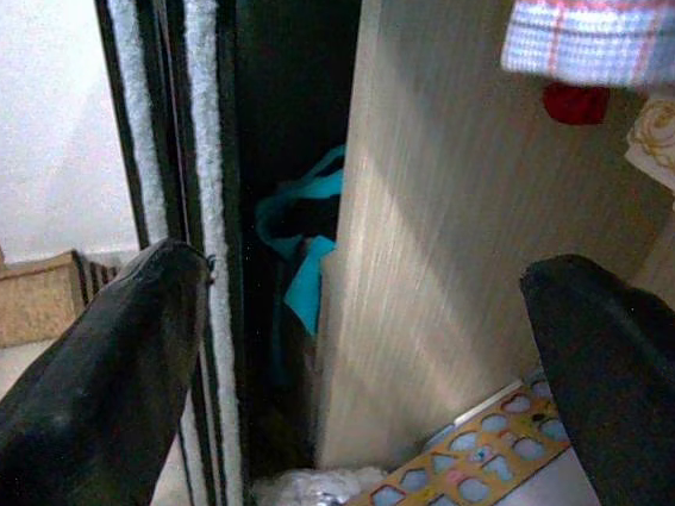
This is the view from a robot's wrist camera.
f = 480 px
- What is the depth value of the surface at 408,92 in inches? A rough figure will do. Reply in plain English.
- The camera is 12 inches from the surface at 408,92.
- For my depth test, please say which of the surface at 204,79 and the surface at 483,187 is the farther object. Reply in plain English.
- The surface at 483,187 is the farther one.
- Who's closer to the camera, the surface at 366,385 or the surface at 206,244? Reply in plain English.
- The surface at 206,244 is the nearer one.
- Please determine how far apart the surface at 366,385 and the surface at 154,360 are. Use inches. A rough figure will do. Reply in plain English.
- Somewhere around 17 inches.
